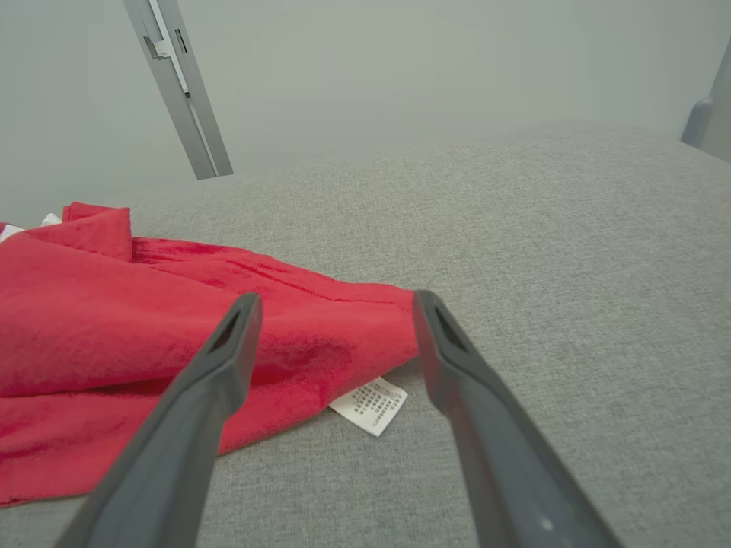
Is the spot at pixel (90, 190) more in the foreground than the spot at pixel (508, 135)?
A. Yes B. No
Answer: B
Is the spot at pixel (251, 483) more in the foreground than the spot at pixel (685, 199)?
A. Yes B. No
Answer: A
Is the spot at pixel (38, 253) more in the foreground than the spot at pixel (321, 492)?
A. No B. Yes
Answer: A
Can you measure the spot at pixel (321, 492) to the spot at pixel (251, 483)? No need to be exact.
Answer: 3 cm
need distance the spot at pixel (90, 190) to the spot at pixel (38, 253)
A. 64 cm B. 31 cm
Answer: A
